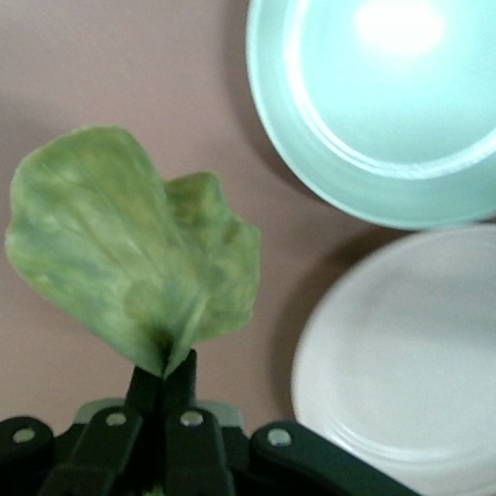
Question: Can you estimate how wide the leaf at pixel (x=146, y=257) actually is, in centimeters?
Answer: Around 5.0 centimeters, I'd say.

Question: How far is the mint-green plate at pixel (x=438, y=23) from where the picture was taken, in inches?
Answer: Around 10.8 inches.

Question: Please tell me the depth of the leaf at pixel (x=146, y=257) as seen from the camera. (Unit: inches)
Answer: I'd say 5.5 inches.

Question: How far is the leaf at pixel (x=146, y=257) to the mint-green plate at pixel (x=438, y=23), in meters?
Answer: Just about 0.220 meters.

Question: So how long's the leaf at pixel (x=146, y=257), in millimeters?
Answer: Looks like 79 millimeters.

